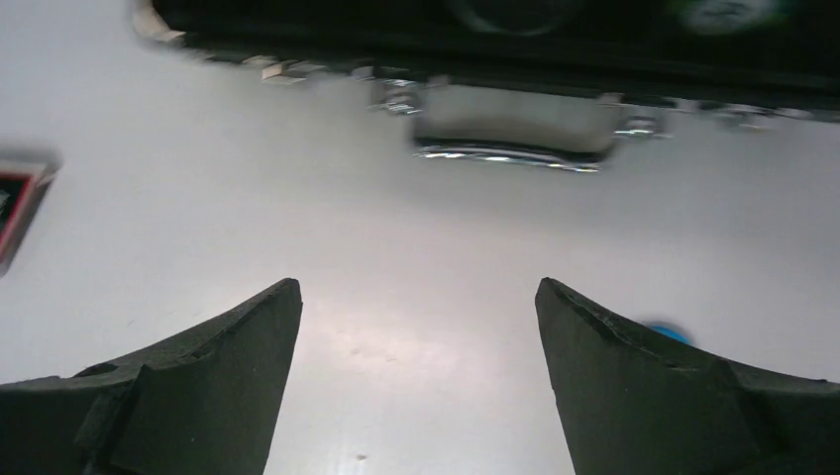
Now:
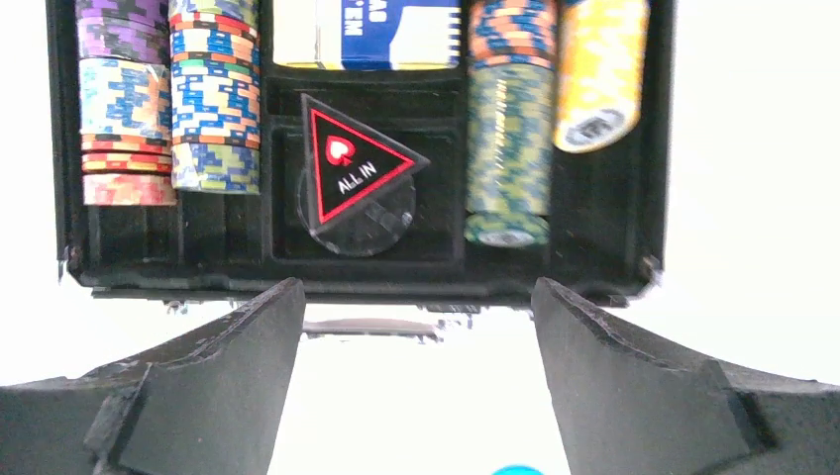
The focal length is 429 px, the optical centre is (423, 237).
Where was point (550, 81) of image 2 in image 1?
out of view
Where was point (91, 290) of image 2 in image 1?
[176, 35]
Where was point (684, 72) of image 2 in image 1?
out of view
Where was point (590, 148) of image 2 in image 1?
out of view
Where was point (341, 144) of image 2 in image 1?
out of view
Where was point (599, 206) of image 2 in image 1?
out of view
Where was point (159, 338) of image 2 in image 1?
[244, 138]
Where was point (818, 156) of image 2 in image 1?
out of view
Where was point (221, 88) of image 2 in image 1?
out of view
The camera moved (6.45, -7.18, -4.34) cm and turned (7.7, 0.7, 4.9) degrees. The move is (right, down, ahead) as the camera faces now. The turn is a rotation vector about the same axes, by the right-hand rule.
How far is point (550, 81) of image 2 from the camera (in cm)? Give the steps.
In image 1: out of view, so can't triangulate
Estimated depth ≈ 19.8 cm
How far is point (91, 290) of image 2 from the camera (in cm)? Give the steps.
In image 1: (176, 35)
Lens distortion: small
With the camera's turn undone = (176, 35) rotated by (-7.7, -0.7, -4.9) degrees = (168, 121)
Disparity in y = 121 − 290 = -169 px
Pixels from centre = 121 − 237 = -116 px
Depth = (focal length × move down − pixels from centre × move ahead) ÷ disparity = (429 × (-7.18) − (-116) × (-4.34)) ÷ (-169) = (-3080.22 − 503.44) ÷ (-169) = -3583.66 ÷ (-169) = 21.2 cm
